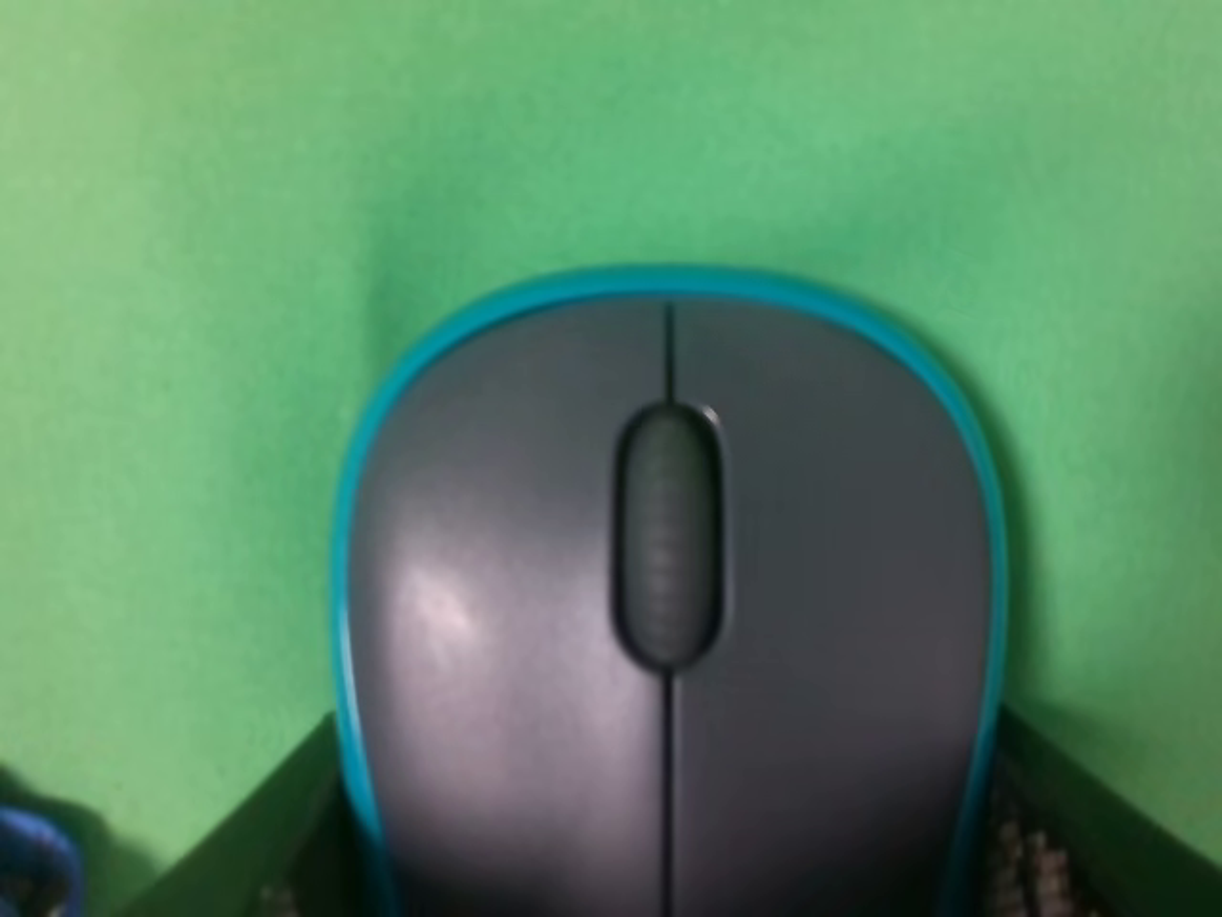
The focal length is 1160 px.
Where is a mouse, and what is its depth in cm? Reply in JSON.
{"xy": [669, 612], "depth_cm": 9.8}
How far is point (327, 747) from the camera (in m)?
0.110
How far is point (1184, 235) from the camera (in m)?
0.118
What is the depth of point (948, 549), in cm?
10.4
